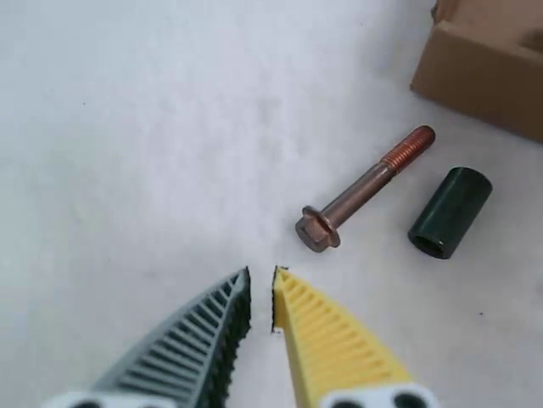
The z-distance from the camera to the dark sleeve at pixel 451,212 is 6 in.
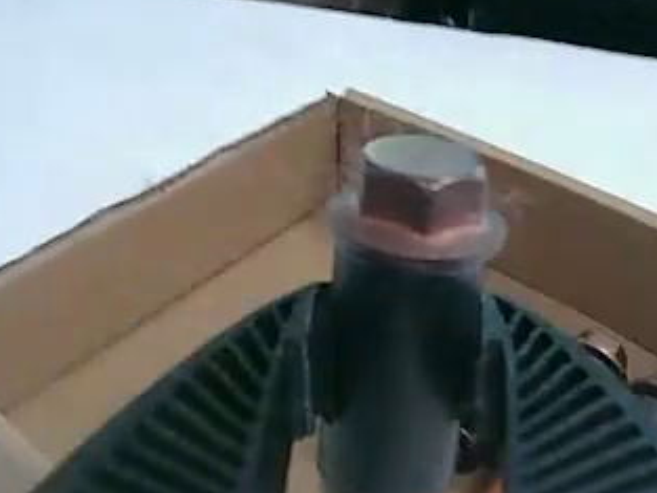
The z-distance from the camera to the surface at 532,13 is 28 in.
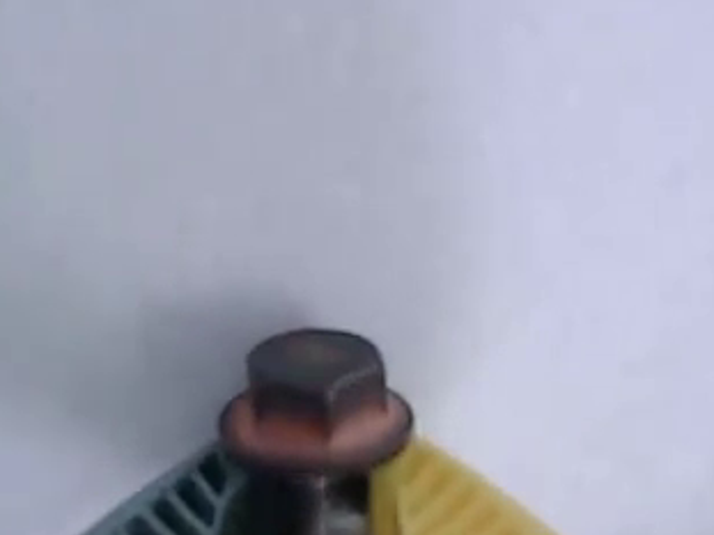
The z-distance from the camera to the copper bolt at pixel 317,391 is 4 in.
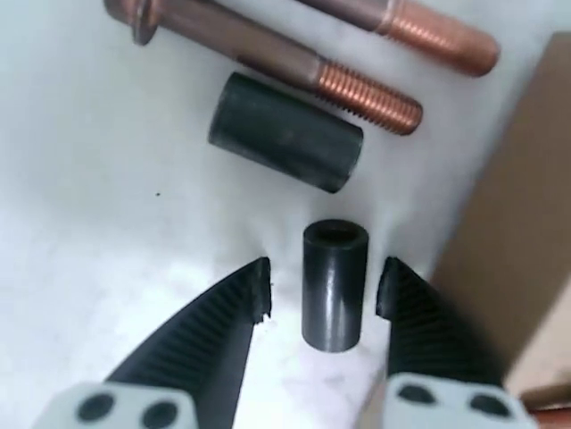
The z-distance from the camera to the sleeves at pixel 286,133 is 4 in.
